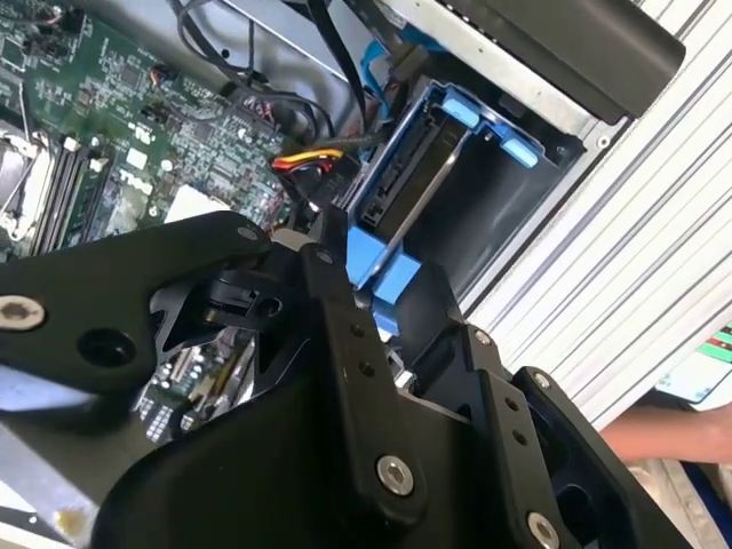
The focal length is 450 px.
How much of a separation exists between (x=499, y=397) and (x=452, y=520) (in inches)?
1.22

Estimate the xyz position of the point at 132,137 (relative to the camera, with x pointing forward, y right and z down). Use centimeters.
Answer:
(33.1, -17.2, -10.1)

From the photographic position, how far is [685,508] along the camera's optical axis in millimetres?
571

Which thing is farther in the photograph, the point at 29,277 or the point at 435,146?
the point at 435,146

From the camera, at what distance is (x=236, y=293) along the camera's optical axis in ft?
0.334

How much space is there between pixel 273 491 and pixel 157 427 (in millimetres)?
425

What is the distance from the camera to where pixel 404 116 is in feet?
0.660

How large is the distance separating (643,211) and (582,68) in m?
0.253

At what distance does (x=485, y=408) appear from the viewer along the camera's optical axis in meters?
0.090

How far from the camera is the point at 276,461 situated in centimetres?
6.5

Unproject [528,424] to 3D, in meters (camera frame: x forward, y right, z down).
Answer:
(0.090, 0.033, 0.030)

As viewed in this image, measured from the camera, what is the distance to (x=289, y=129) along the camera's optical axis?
0.328 metres

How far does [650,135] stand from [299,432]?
14.96 inches

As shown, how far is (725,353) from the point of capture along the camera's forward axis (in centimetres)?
54.4

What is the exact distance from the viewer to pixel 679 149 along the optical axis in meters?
0.347

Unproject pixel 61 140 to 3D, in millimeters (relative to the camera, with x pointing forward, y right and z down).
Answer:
(318, -216, -95)

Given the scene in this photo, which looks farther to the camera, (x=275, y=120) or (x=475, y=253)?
(x=275, y=120)

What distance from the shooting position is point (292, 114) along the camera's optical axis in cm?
32.4

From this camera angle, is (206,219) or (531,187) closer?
(206,219)

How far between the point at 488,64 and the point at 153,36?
254 mm

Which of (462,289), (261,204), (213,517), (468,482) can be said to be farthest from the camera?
(261,204)

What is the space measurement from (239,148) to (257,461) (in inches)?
11.91

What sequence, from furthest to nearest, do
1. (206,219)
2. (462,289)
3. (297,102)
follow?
(297,102) → (462,289) → (206,219)
